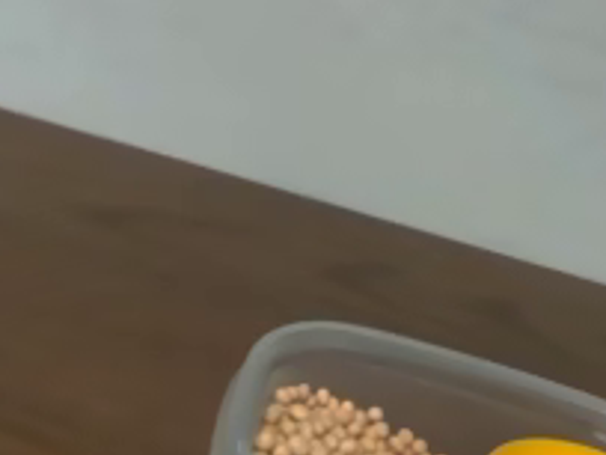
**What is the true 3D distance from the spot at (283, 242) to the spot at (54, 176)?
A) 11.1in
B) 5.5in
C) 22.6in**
B

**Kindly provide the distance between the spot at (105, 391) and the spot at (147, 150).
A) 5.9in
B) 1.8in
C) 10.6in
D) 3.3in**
C

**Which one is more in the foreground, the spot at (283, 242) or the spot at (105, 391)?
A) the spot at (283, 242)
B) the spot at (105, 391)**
B

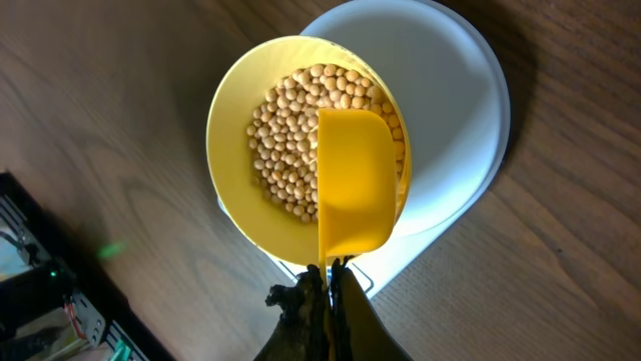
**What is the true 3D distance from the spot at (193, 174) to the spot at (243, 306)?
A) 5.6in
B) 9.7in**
A

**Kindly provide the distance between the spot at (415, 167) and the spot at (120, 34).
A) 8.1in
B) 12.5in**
B

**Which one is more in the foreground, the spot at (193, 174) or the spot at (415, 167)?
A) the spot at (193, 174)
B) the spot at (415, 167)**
B

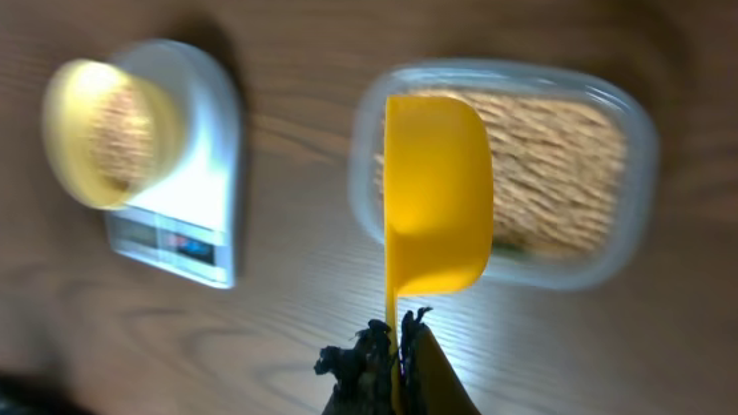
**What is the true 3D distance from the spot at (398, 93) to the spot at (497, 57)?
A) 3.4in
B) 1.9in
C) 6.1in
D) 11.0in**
A

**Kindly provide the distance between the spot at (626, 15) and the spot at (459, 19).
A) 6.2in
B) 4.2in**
B

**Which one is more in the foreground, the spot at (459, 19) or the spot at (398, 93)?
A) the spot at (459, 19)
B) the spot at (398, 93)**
B

